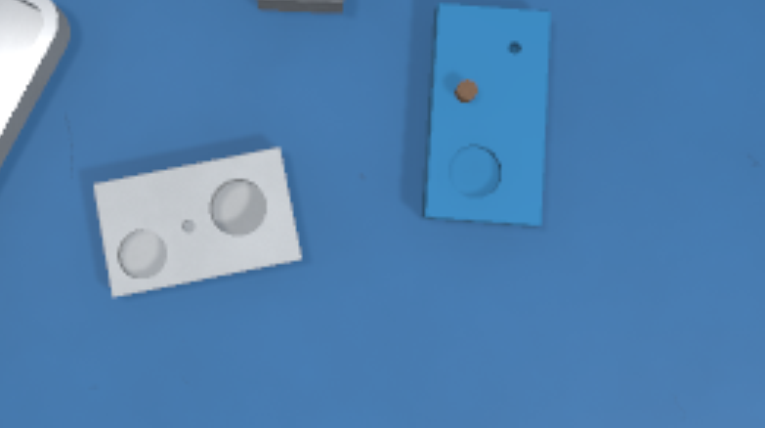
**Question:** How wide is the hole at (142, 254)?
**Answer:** 0.02 meters

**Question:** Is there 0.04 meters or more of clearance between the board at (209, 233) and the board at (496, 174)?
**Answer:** yes

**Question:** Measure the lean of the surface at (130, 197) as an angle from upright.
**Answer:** 90°

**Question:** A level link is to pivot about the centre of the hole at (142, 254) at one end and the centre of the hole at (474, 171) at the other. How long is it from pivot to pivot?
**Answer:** 0.16 meters

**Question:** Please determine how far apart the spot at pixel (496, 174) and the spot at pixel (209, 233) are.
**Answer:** 0.14 meters

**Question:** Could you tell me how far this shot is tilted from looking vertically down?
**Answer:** 6°

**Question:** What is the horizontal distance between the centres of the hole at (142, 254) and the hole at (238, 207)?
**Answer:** 0.05 meters

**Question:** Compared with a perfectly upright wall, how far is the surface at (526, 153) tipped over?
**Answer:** 90°

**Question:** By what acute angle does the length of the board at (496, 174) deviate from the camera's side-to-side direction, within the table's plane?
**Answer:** 86°

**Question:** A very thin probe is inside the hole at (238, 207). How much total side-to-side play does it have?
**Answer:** 0.03 meters

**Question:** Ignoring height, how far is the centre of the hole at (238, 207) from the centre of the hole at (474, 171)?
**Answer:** 0.11 meters

